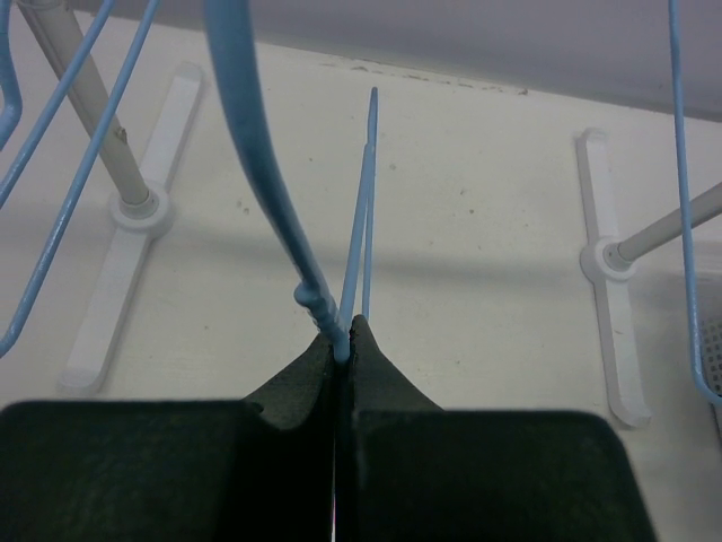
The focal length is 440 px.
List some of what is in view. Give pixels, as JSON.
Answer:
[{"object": "hanger", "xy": [262, 169]}]

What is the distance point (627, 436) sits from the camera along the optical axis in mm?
460

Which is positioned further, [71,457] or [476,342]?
[476,342]

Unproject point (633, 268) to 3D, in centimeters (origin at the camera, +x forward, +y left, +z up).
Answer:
(50.1, -30.5, 0.7)

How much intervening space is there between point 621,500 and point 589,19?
2.176ft

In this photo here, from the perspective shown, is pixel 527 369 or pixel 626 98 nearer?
pixel 527 369

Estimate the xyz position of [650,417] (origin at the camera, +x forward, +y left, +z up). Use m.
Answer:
(0.449, -0.291, -0.147)

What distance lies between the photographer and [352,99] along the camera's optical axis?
54.9 centimetres

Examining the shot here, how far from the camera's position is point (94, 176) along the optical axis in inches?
18.06

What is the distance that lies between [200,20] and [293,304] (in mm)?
397

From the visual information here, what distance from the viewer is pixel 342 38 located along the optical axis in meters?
0.58

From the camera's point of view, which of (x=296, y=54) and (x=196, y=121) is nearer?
(x=196, y=121)

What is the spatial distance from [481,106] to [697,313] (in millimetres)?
369

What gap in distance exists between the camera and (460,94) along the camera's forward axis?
583 mm

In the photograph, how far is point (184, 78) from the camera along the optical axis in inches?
19.71

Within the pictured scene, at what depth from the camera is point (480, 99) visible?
58.4 centimetres

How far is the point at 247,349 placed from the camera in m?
0.42

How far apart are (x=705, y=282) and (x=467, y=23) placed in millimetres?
444
